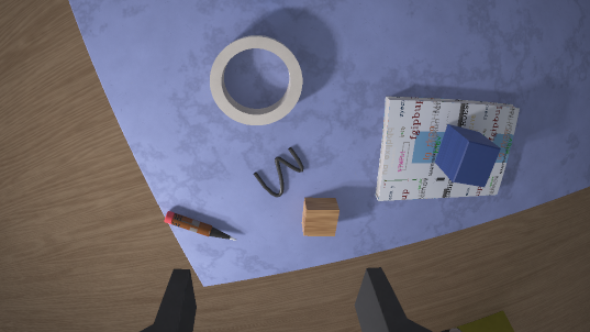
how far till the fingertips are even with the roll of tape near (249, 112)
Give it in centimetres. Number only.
28.2
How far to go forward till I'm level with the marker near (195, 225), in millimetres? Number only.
290
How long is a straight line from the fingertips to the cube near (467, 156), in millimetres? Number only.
326
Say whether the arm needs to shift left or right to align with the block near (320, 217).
right
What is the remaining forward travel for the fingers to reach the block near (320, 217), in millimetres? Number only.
268
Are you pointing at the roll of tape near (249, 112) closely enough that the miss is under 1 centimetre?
No
